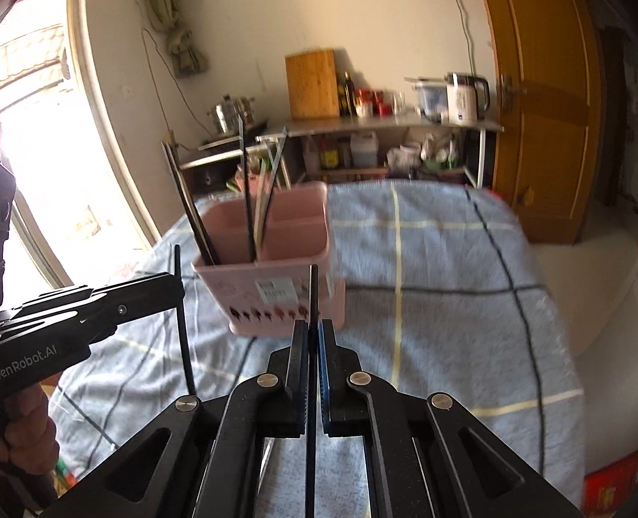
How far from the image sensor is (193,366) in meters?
0.28

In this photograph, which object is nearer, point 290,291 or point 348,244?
point 290,291

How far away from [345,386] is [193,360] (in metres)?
0.28

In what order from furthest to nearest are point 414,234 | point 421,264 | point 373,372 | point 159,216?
point 159,216 > point 414,234 > point 421,264 > point 373,372

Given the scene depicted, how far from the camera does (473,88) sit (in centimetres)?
80.5

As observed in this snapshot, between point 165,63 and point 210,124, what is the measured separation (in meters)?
0.61

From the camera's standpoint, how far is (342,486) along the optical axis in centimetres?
15.8

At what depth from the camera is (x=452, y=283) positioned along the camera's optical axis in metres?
0.31

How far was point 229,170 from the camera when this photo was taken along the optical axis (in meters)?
1.45

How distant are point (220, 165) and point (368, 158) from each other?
35.14 inches

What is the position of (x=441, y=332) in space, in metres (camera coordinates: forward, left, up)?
(0.260, -0.137, -0.081)

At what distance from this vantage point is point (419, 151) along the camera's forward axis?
1.35 m

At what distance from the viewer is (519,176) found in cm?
105.4

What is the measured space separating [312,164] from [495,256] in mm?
1383

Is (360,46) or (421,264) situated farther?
(360,46)

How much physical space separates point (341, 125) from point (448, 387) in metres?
1.24

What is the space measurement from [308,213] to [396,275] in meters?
0.14

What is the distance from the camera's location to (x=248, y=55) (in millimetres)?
1266

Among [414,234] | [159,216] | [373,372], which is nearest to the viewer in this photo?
[373,372]

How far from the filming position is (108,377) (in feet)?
0.88

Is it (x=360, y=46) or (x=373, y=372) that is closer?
(x=373, y=372)

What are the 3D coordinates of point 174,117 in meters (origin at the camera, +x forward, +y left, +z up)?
(1.311, 0.919, 0.912)

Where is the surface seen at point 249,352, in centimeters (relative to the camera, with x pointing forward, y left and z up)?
(28.8, 8.1, -11.0)
